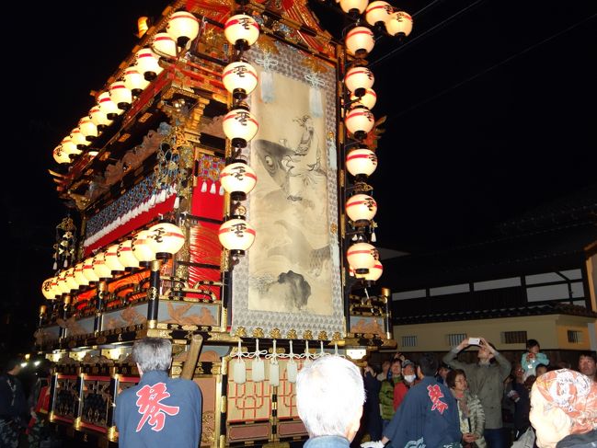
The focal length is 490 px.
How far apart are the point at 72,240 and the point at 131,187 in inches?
161

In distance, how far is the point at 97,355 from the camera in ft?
31.8

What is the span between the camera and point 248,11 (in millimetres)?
8265

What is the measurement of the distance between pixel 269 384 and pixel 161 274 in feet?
8.38

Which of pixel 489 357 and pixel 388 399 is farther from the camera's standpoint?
pixel 388 399

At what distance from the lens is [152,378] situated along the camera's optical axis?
408 centimetres

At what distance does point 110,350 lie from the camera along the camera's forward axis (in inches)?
348

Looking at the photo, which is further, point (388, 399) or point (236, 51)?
point (388, 399)

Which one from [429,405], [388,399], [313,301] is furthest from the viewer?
[388,399]

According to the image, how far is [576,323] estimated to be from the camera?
18.3m

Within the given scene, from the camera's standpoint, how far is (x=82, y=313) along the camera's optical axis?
9.92m

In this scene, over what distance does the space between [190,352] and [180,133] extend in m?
3.57

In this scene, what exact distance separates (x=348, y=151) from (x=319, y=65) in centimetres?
186

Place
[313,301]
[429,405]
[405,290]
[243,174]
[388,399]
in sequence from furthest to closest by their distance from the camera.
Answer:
1. [405,290]
2. [388,399]
3. [313,301]
4. [243,174]
5. [429,405]

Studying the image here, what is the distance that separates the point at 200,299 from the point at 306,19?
623 centimetres

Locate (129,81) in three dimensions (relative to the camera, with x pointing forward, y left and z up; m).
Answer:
(8.88, 3.07, 2.59)

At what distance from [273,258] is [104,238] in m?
5.86

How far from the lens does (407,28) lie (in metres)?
9.96

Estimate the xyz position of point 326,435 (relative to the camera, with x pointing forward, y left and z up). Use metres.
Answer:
(2.36, -0.13, -1.02)

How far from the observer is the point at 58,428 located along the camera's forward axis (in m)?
11.3

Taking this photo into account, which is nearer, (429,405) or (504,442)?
(429,405)

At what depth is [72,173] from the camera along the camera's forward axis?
1290cm

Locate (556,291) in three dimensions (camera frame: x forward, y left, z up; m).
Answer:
(19.59, -10.30, -2.69)
